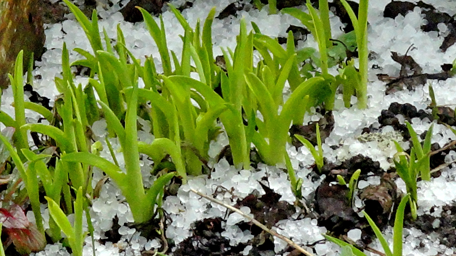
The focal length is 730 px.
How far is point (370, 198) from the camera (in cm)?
62.5
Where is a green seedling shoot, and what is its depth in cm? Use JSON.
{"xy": [422, 151], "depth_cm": 63.1}
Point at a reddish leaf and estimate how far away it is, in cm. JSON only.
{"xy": [27, 239], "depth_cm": 60.1}
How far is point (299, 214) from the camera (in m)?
0.64
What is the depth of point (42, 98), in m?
0.79
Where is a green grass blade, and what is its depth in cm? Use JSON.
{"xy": [158, 40], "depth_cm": 71.2}
